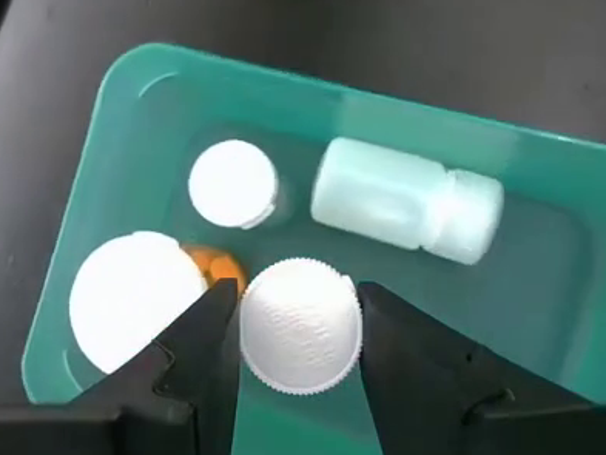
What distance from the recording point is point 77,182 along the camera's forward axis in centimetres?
14.8

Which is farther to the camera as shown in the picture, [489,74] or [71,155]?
[71,155]

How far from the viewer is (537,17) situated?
7.66 inches

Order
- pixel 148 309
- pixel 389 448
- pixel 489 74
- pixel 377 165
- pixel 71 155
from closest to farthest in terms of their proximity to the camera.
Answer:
pixel 389 448
pixel 148 309
pixel 377 165
pixel 489 74
pixel 71 155

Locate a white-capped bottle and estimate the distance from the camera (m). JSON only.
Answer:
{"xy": [298, 324], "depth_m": 0.095}

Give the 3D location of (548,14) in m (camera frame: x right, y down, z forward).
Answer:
(0.092, -0.080, 0.194)

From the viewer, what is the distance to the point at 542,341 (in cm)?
19.1

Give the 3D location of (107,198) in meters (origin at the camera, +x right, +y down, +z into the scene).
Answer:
(-0.064, -0.010, 0.158)

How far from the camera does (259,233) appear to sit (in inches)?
8.14

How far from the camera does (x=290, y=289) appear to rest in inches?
3.81

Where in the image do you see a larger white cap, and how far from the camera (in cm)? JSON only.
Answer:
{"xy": [127, 295], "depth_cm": 14.2}

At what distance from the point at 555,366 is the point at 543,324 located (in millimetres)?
15

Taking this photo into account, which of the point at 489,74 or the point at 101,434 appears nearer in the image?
the point at 101,434

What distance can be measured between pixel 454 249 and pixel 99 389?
138 millimetres

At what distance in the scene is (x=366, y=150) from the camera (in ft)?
0.58

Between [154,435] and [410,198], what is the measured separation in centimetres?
14.0

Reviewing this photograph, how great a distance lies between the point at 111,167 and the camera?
157 mm

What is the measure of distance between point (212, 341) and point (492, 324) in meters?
0.15

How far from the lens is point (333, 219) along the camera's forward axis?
0.18 m

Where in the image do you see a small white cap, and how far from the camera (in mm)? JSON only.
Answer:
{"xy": [230, 184], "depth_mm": 147}
